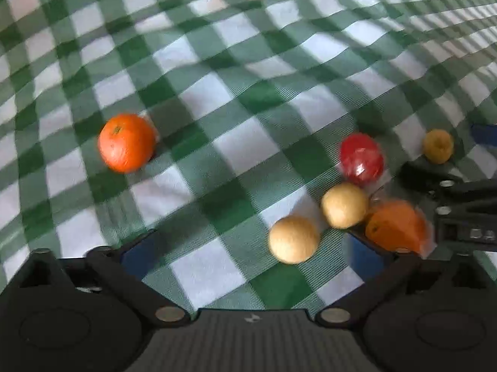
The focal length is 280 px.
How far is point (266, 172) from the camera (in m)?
0.166
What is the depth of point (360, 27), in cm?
24.6
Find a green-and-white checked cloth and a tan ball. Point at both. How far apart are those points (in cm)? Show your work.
Green-and-white checked cloth: at (261, 37), depth ≈ 23.1 cm
Tan ball: at (295, 236), depth ≈ 13.6 cm
Offset in the image plane ≈ 14.9 cm
Depth offset = 23.1 - 13.6 = 9.5 cm
Total distance = √(offset in the image plane² + depth offset²) = √(14.9² + 9.5²) = 17.7 cm
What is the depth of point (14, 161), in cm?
16.6
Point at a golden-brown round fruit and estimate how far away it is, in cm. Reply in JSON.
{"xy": [437, 145], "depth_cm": 17.3}
